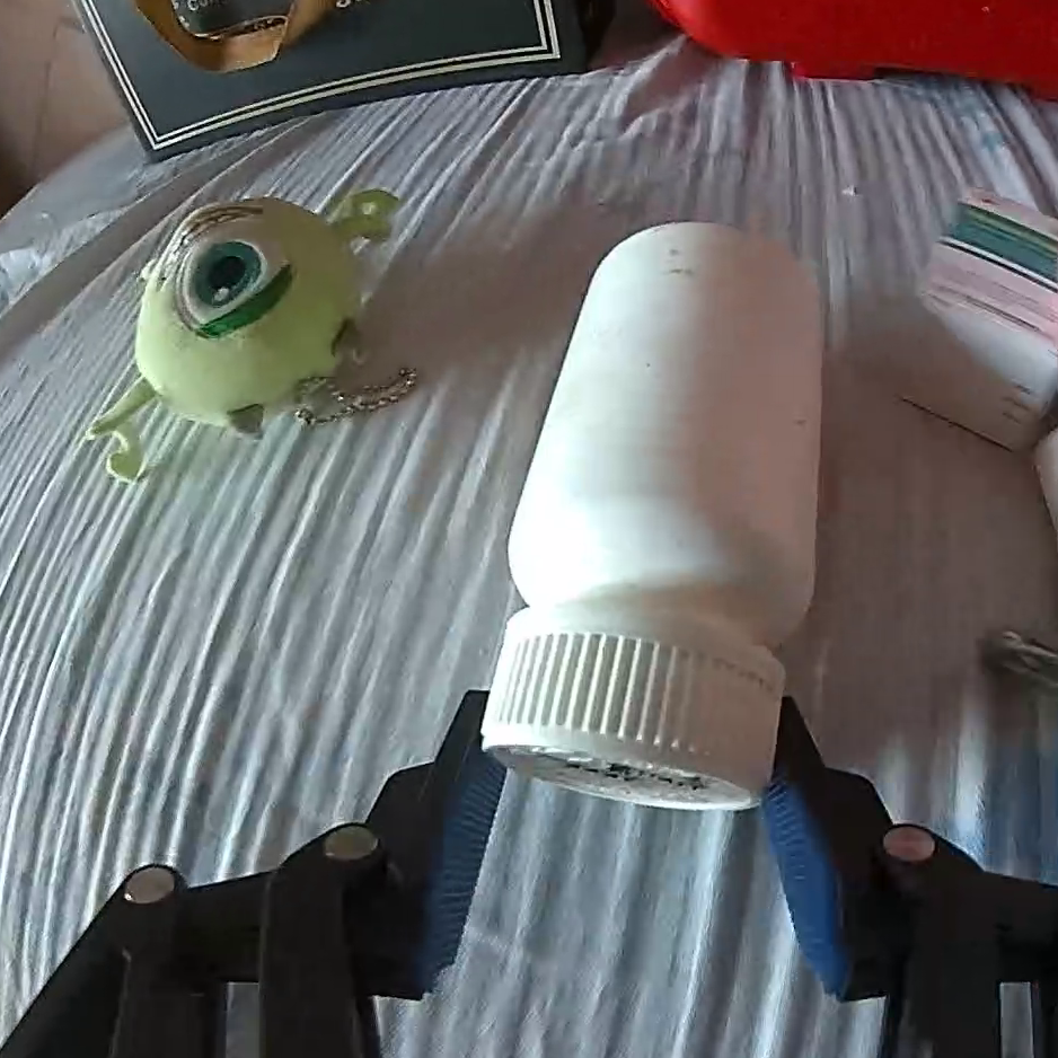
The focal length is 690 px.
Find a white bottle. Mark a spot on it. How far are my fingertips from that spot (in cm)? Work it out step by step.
Where the fingertips would meet: at (618, 715), depth ≈ 13.1 cm
White bottle: at (664, 528), depth ≈ 9.8 cm
Ahead = object depth - fingertip depth = 9.8 - 13.1 = -3.3 cm
Right of the fingertips ≈ 0.7 cm
Down from the fingertips ≈ -3.6 cm
Distance = √(ahead² + right² + down²) = √((-3.3)² + 0.7² + (-3.6)²) = 4.9 cm
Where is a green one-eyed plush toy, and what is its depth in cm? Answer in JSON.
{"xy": [250, 303], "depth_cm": 14.7}
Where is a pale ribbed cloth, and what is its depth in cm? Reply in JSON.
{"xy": [32, 676], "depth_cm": 15.1}
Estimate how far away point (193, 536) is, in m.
0.168
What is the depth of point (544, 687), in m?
0.091
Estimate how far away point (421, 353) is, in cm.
19.0
